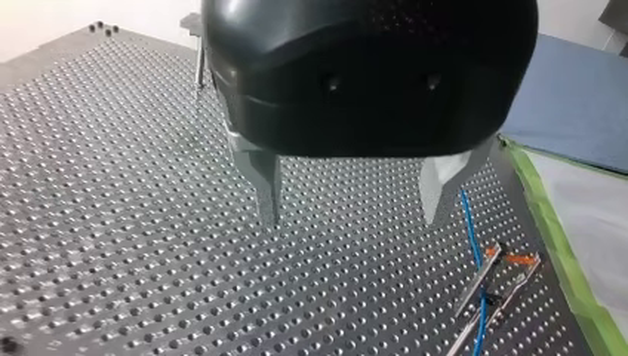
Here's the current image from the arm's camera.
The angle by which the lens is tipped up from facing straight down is 59°.
